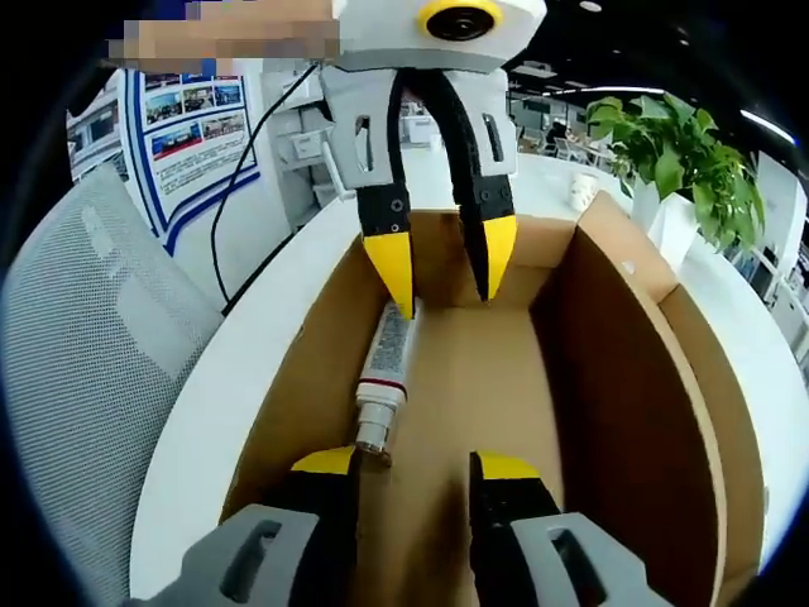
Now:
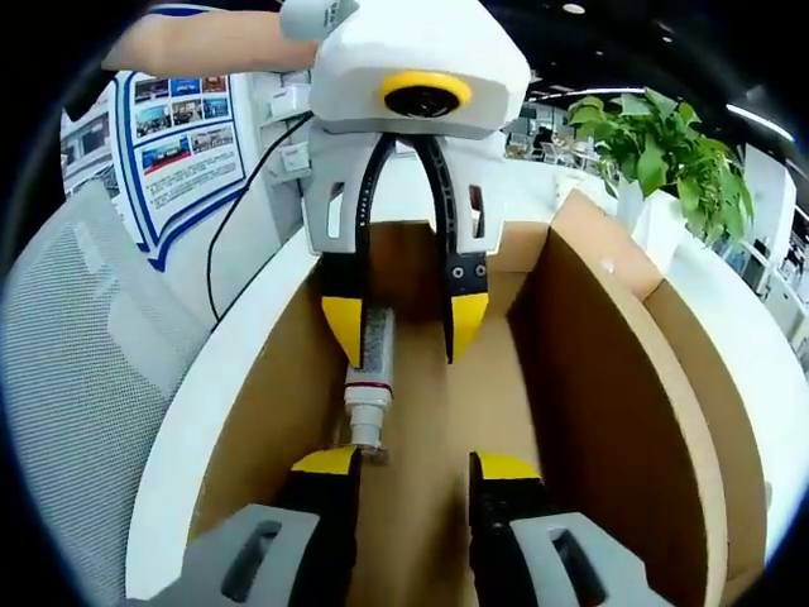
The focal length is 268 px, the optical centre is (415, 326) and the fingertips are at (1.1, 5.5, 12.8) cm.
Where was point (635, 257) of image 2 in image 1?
[653, 259]
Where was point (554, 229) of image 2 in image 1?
[581, 228]
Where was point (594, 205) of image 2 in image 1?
[618, 206]
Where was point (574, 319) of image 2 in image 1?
[599, 317]
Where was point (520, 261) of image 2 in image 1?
[544, 256]
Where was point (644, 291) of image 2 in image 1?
[659, 294]
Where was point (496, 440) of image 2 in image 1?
[509, 442]
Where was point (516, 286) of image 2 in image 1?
[540, 281]
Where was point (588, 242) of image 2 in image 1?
[612, 242]
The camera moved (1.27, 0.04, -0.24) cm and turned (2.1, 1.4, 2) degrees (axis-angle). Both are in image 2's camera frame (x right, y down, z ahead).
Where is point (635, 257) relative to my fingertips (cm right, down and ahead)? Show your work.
Match in image 1: (653, 259)
Lens distortion: too large to triangulate
Depth by eye: about 17.8 cm
Right of the camera: about 20.2 cm
Down from the camera: about -6.4 cm
Offset = (right, down, depth) - fingertips = (20.2, -6.4, 17.8) - (1.1, 5.5, 12.8) = (19.1, -11.9, 5.0) cm
If I closed now, would that point be between the fingertips? no
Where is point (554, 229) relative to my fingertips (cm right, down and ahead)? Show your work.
Match in image 1: (581, 228)
Lens distortion: too large to triangulate
Depth by eye: about 16.4 cm
Right of the camera: about 9.9 cm
Down from the camera: about -7.0 cm
Offset = (right, down, depth) - fingertips = (9.9, -7.0, 16.4) - (1.1, 5.5, 12.8) = (8.8, -12.5, 3.6) cm
If I closed now, would that point be between the fingertips? no
